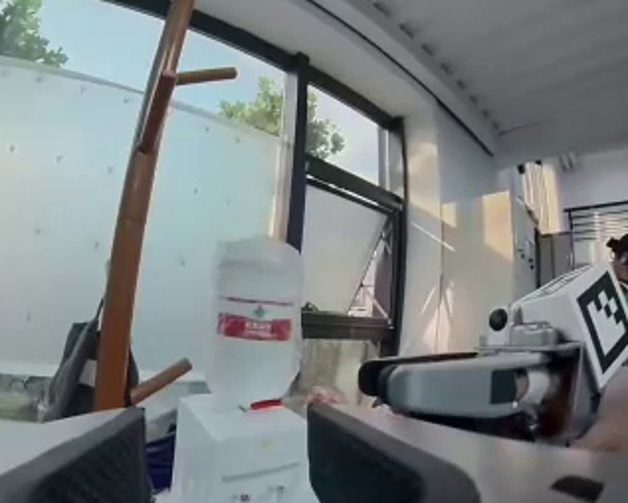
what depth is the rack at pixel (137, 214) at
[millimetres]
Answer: The rack at pixel (137, 214) sits about 275 millimetres away.
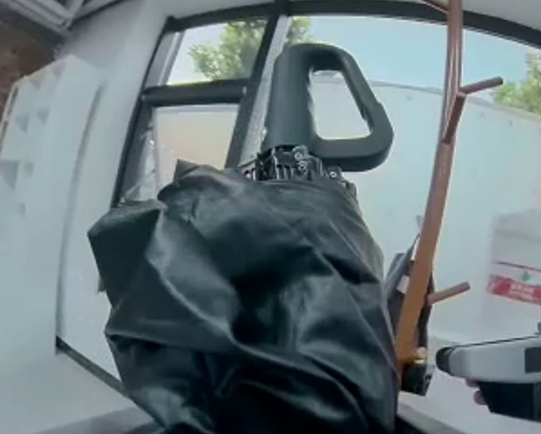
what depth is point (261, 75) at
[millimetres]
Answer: Point (261, 75) sits about 1536 millimetres away.
